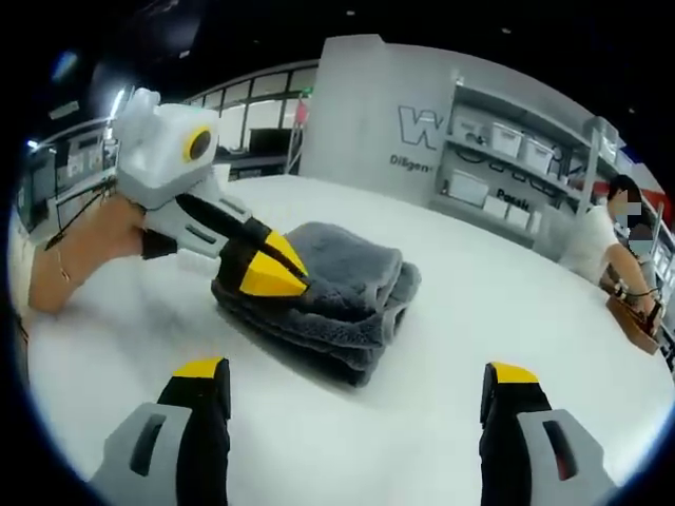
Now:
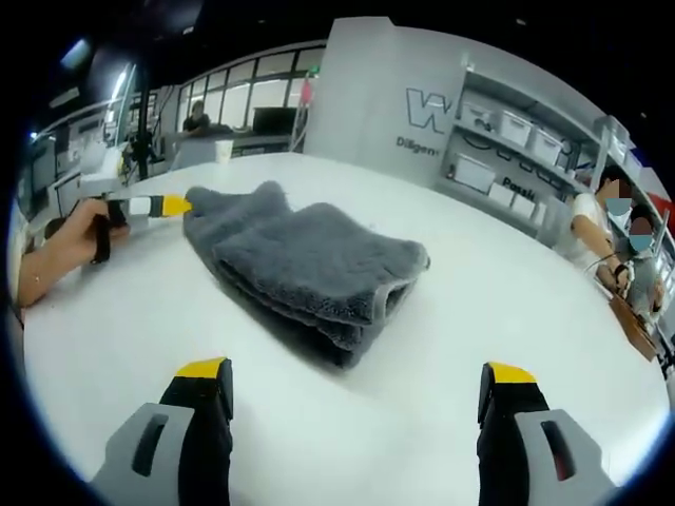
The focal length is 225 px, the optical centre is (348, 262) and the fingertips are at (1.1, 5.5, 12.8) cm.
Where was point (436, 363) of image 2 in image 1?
[436, 375]
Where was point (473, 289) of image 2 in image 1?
[469, 303]
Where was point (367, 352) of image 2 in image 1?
[376, 370]
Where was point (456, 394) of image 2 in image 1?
[456, 405]
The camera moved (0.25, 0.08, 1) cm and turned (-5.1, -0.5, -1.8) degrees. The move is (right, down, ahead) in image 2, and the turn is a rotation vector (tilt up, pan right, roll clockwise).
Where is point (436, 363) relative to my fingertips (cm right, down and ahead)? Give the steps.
Match in image 1: (436, 375)
Lens distortion: too large to triangulate
Depth by eye ~ 17.0 cm
Right of the camera ~ 7.6 cm
Down from the camera ~ 8.7 cm
From the fingertips = (right, down, depth) - fingertips = (7.6, 8.7, 17.0) - (1.1, 5.5, 12.8) = (6.5, 3.2, 4.2) cm
Would the fingertips close on that exact spot? no
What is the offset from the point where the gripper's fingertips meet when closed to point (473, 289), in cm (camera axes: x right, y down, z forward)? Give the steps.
Match in image 1: (469, 303)
Lens distortion: too large to triangulate
Depth by eye ~ 28.6 cm
Right of the camera ~ 17.8 cm
Down from the camera ~ 3.9 cm
From the fingertips = (right, down, depth) - fingertips = (17.8, 3.9, 28.6) - (1.1, 5.5, 12.8) = (16.7, -1.6, 15.8) cm
Would the fingertips close on that exact spot? no
